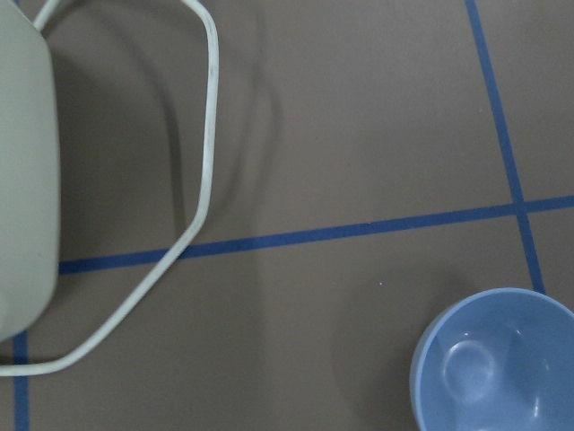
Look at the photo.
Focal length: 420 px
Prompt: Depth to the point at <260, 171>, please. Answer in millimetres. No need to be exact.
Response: 338mm.

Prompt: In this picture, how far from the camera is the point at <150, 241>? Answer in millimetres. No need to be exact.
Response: 319mm.

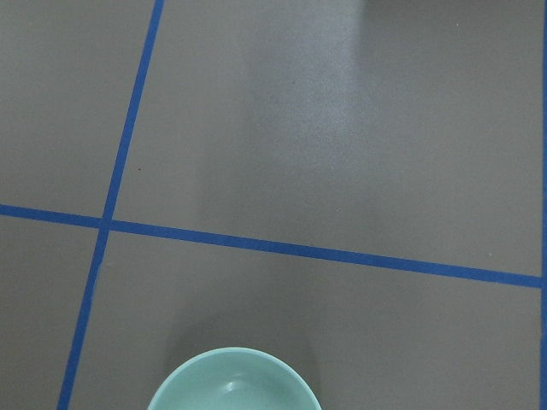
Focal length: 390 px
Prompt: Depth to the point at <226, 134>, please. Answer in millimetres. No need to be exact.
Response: 386mm.

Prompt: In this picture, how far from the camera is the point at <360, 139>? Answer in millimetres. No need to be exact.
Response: 379mm.

